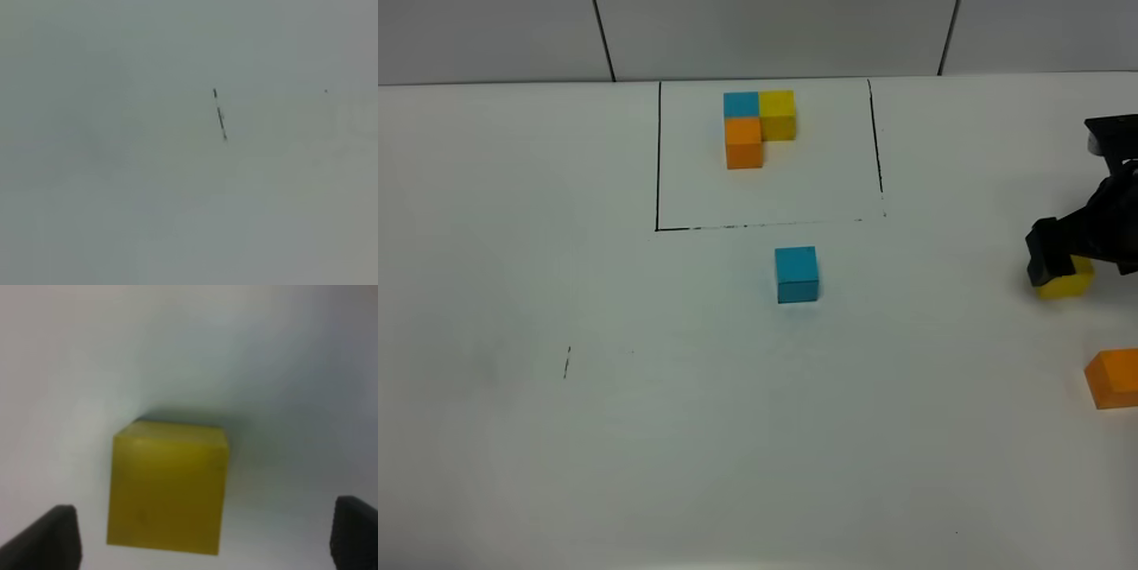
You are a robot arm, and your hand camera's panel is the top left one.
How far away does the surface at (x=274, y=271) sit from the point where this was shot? 39.4 cm
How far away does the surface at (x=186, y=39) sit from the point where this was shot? 46.8 cm
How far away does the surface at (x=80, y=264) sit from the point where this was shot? 38.5 cm
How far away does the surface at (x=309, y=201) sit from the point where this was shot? 41.7 cm
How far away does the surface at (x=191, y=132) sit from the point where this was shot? 43.3 cm
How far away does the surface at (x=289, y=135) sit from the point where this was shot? 43.8 cm
